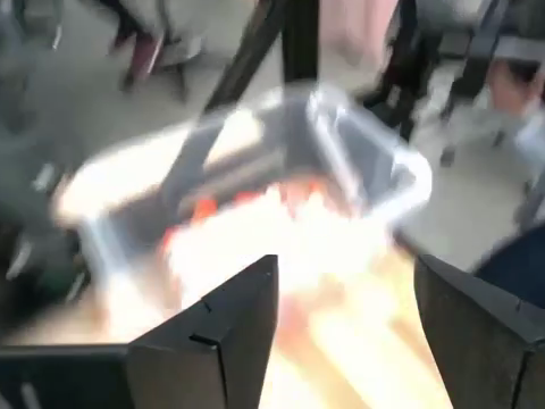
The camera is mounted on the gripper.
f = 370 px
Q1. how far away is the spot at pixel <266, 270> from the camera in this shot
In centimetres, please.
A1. 9.4

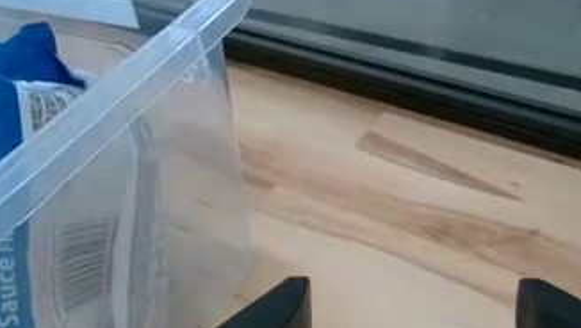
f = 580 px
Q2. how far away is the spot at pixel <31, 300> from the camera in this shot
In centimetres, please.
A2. 18.1

